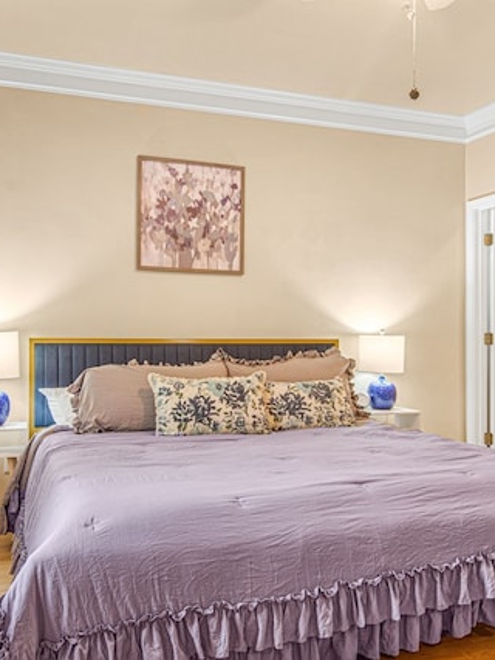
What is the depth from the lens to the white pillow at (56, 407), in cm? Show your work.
Edge pixels: (52, 387), (71, 426)
True span parallel to the image plane ≈ 24.9 cm
Span in the image = √((71 − 52)² + (426 − 387)²) = 43 px
Focal length ≈ 640 px
Depth = focal length × true span / span in the image = 640 × 24.9 / 43 = 370.6 cm
